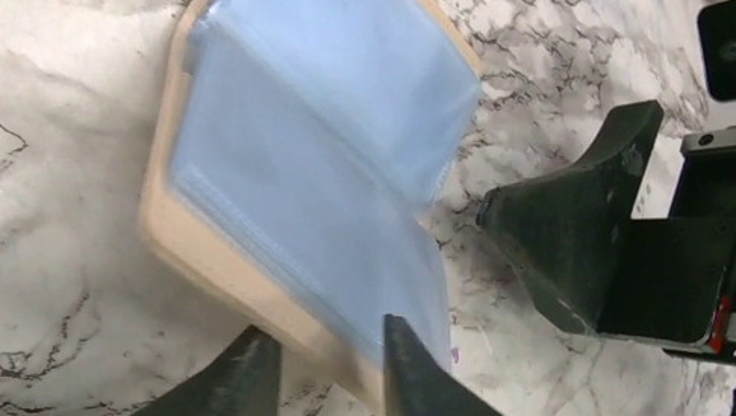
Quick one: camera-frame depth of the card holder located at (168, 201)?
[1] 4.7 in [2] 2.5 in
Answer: 1
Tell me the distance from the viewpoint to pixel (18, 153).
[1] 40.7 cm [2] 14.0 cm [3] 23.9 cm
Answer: 2
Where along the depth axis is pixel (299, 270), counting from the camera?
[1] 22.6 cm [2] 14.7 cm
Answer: 2
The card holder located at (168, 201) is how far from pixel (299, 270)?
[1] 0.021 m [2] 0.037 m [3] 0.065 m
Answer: 2
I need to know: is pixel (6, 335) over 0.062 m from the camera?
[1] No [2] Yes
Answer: 2
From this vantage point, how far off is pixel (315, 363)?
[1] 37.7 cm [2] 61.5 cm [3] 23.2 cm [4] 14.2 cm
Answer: 4
